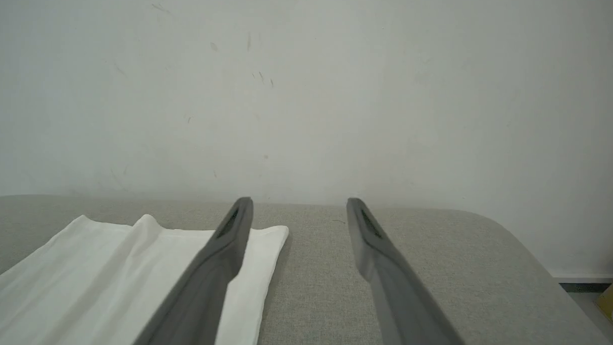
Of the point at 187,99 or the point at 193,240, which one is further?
the point at 187,99

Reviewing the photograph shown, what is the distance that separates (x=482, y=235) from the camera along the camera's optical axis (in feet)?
1.283

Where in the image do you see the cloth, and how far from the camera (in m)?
[107,274], 0.289 m

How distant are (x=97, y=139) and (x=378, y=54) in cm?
63.7

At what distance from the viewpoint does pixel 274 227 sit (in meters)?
0.369

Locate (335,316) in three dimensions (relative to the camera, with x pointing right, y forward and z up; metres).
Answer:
(0.030, 0.257, -0.151)

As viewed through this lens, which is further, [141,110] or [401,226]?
[141,110]

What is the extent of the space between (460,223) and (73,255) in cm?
58.9

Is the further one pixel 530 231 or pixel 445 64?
pixel 530 231

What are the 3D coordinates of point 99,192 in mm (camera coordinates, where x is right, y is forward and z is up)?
(-544, 625, -54)

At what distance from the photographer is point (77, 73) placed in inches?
19.09

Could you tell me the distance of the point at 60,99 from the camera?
1.680 feet

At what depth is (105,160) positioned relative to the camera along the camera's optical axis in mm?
577

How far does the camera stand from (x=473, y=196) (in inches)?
21.83

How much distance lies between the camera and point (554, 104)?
44.6cm

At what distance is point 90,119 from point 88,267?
0.387 meters

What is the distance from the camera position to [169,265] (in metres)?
0.310

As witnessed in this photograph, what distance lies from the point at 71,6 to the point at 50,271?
47.3 cm
